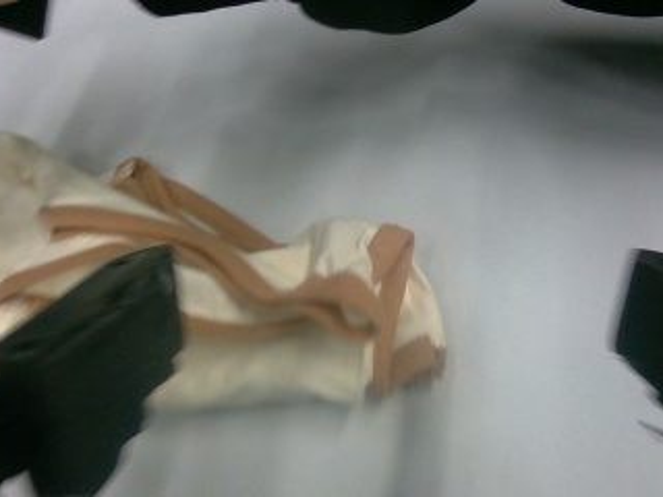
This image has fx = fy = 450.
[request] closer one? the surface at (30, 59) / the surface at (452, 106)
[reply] The surface at (452, 106), I think.
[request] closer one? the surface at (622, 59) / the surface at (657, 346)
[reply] The surface at (657, 346), I think.
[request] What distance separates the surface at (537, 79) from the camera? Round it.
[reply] The depth is 23cm.
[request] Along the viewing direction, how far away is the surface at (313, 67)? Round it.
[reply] Roughly 25cm from the viewpoint.
